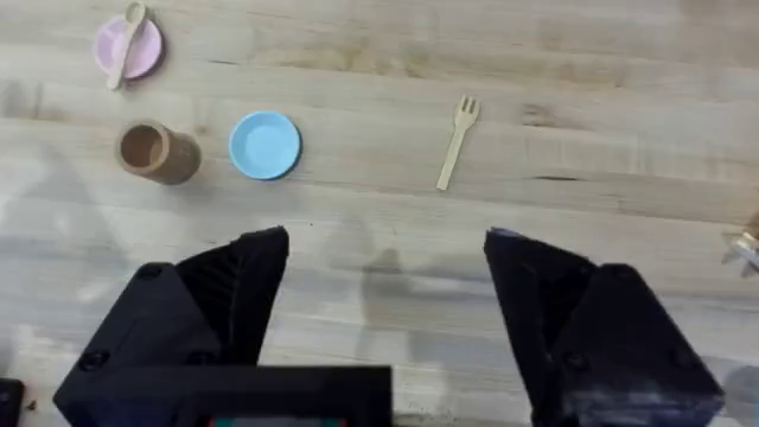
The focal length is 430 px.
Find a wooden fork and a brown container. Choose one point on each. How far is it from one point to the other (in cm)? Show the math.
Wooden fork: at (457, 141), depth ≈ 48.1 cm
Brown container: at (152, 151), depth ≈ 47.0 cm
Difference across the image ≈ 33.2 cm
Depth difference = 48.1 - 47.0 = 1.1 cm
Straight-line distance = √(difference across the image² + depth difference²) = √(33.2² + 1.1²) = 33.2 cm
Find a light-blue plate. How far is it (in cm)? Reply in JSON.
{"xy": [263, 145], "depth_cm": 48.8}
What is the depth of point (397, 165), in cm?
48.5
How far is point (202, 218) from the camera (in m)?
0.484
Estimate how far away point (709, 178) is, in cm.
47.4
